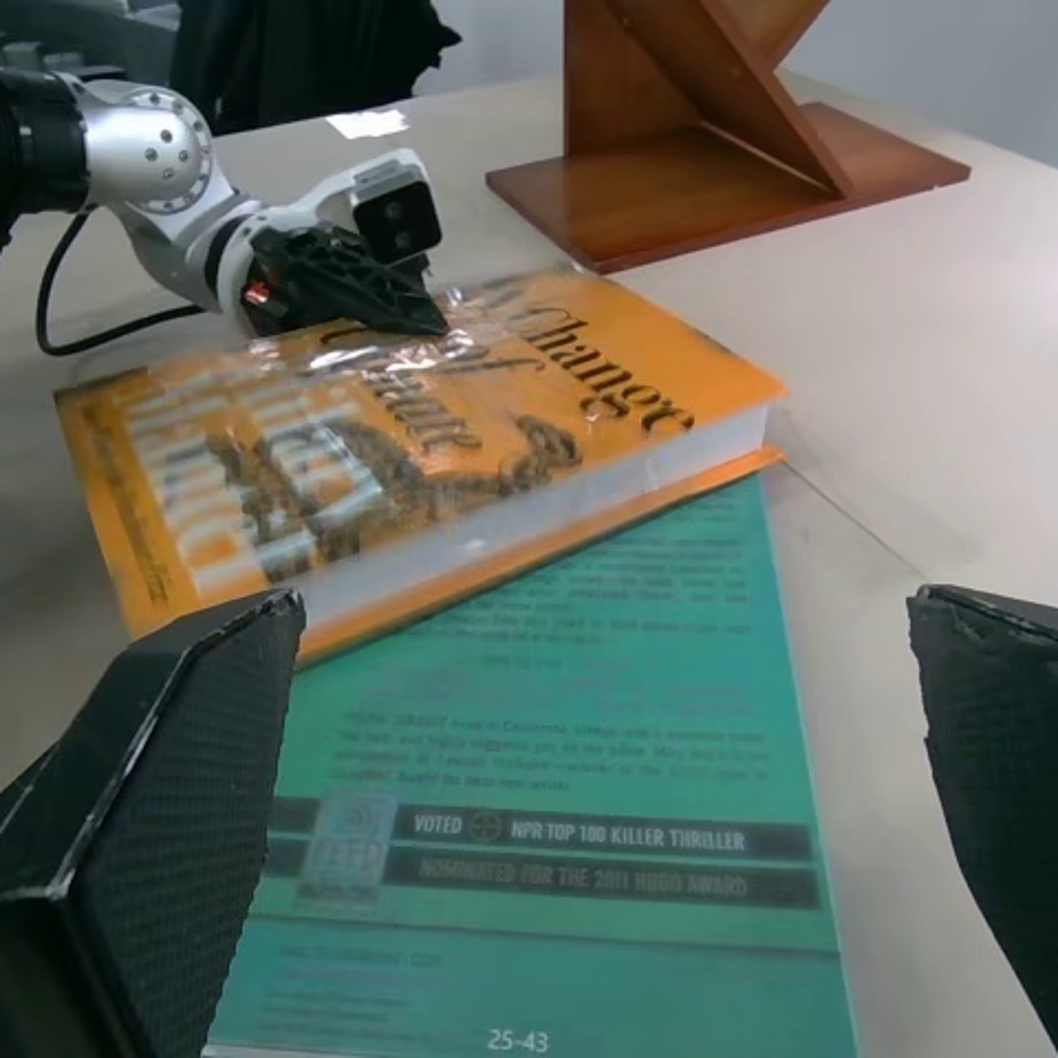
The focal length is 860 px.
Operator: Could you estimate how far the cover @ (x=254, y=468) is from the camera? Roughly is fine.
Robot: Looks like 11 inches.
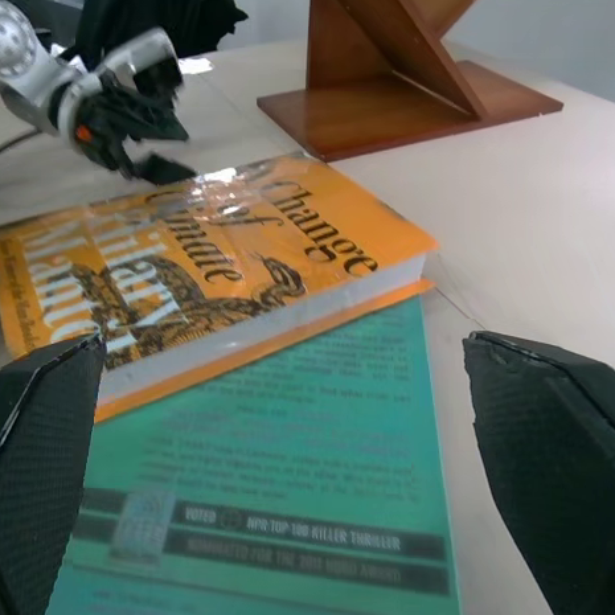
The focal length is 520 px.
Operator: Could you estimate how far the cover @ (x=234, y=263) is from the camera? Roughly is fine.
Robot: Looks like 11 inches.
